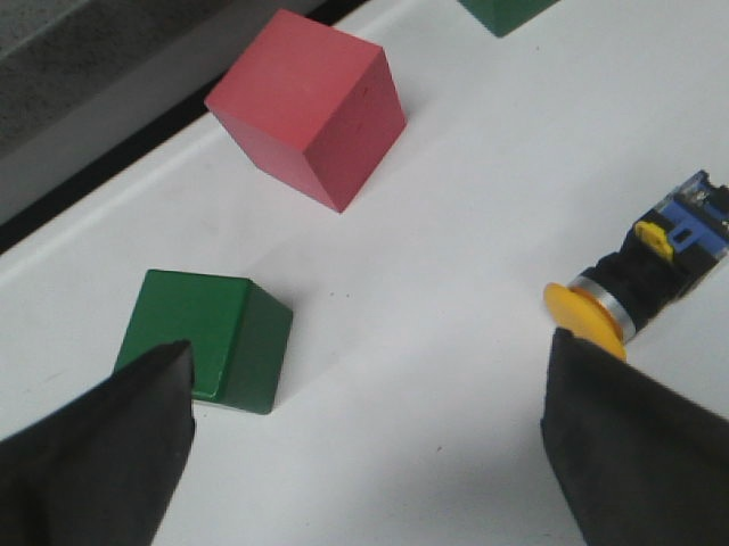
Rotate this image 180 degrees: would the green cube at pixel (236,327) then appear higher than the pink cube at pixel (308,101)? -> Yes
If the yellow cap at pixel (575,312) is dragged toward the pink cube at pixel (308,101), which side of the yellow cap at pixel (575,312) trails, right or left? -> Right
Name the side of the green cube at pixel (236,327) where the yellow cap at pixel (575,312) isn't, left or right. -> Left
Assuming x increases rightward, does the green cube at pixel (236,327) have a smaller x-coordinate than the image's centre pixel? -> Yes
